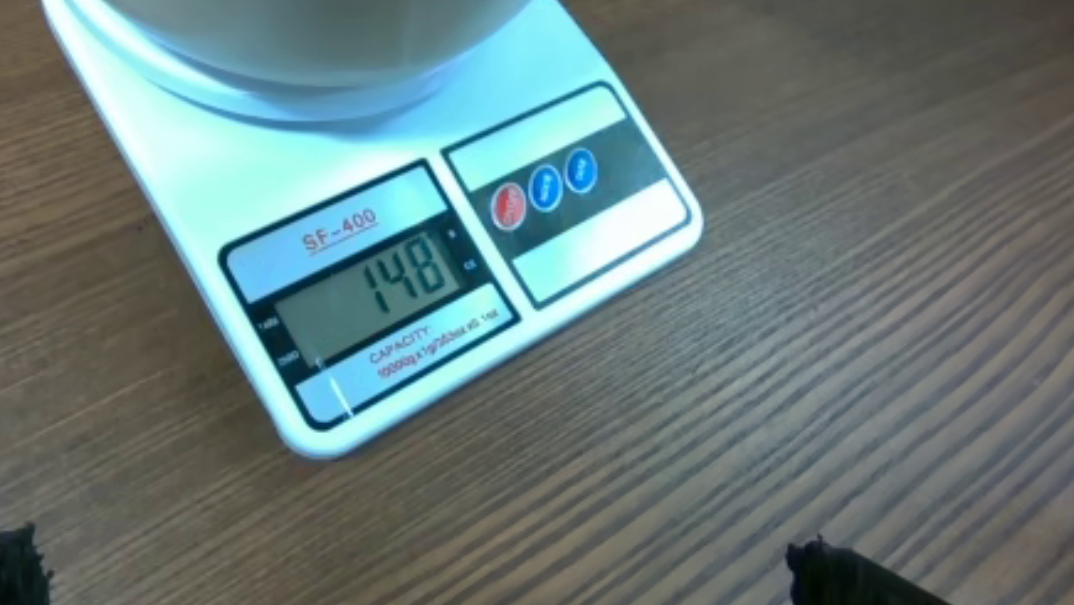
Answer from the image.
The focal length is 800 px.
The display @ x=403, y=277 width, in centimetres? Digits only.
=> 2.0
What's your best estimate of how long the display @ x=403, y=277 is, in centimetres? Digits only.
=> 5.0
